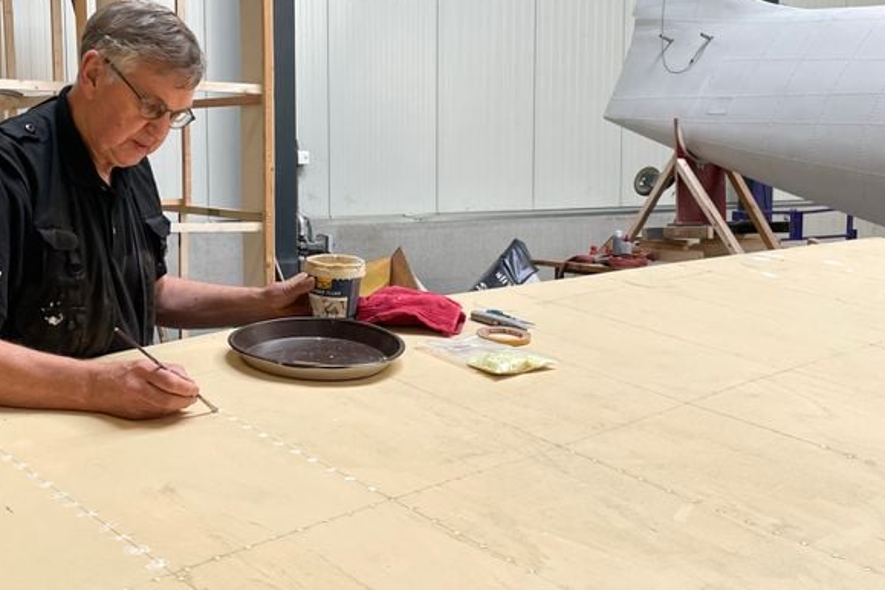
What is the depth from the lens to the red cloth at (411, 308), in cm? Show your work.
Edges: (358, 302), (466, 318)
Actual span across the view ≈ 24.1 cm
Apparent span = √((466 - 358)² + (318 - 302)²) = 109 px
Focal length ≈ 850 px
Distance from the camera = focal length × actual span / apparent span = 850 × 24.1 / 109 = 187.9 cm
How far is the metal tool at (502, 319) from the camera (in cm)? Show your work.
Edges: (469, 316), (533, 324)
Actual span across the view ≈ 14.6 cm
Apparent span = √((533 - 469)² + (324 - 316)²) = 64 px
Distance from the camera = focal length × actual span / apparent span = 850 × 14.6 / 64 = 193.9 cm
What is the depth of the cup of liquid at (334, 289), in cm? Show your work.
Edges: (334, 253), (334, 318)
Actual span across the view ≈ 13.6 cm
Apparent span = 318 - 253 = 65 px
Distance from the camera = focal length × actual span / apparent span = 850 × 13.6 / 65 = 177.8 cm
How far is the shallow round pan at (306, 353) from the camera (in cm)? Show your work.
Edges: (227, 340), (403, 353)
Actual span across the view ≈ 34.4 cm
Apparent span = √((403 - 227)² + (353 - 340)²) = 176 px
Distance from the camera = focal length × actual span / apparent span = 850 × 34.4 / 176 = 166.1 cm
